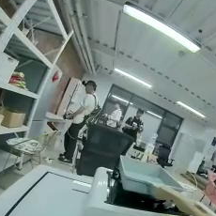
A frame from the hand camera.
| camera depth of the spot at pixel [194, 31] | 2.06 m |
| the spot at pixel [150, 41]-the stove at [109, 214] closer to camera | the stove at [109, 214] |
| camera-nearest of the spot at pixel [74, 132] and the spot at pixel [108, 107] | the spot at pixel [74, 132] |
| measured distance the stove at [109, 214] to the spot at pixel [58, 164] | 2.79 m |
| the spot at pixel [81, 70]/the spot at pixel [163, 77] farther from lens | the spot at pixel [81, 70] |
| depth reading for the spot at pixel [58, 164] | 2.73 m |
